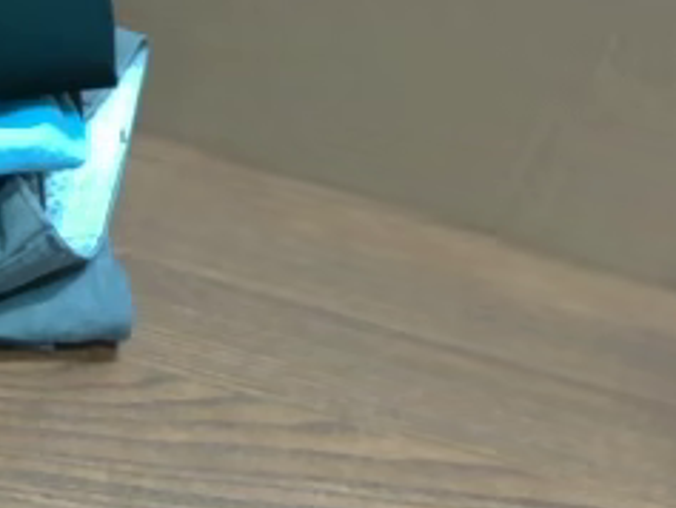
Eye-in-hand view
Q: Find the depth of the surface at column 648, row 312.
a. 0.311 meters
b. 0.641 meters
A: b.
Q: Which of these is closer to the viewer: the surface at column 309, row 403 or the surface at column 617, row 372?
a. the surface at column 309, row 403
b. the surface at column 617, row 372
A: a.
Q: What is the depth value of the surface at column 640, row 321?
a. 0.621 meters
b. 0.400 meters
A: a.
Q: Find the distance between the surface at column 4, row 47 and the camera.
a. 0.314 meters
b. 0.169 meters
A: a.
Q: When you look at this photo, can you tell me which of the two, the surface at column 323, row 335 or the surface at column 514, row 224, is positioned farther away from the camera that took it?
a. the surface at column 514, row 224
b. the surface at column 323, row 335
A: a.
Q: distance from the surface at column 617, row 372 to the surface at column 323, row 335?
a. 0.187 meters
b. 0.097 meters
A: a.
